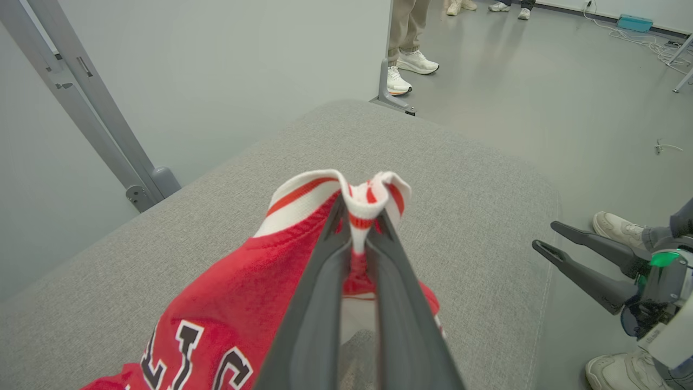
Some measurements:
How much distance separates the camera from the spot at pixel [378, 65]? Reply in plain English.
The distance from the camera to the spot at pixel [378, 65] is 1.179 m.
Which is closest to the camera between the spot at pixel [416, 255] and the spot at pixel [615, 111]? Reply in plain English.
From the camera's viewpoint, the closer of the spot at pixel [416, 255] and the spot at pixel [615, 111] is the spot at pixel [416, 255].
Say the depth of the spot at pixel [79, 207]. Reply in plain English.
The estimated depth of the spot at pixel [79, 207] from the camera is 0.508 m.
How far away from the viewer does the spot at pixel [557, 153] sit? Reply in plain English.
The photo places the spot at pixel [557, 153] at a depth of 1.149 m.
